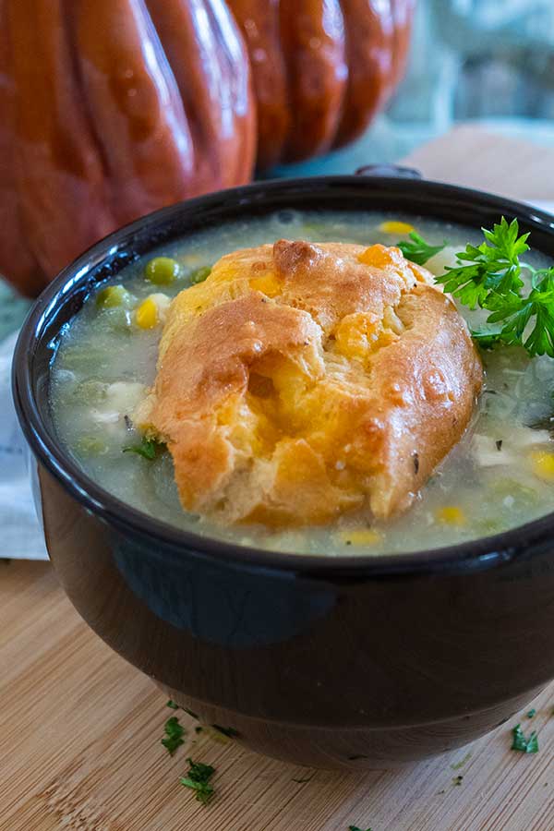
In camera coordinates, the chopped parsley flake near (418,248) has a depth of 373 millimeters.
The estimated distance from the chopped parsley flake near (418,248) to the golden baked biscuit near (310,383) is 70 millimeters.
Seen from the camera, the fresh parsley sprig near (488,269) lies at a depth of 344 millimeters.
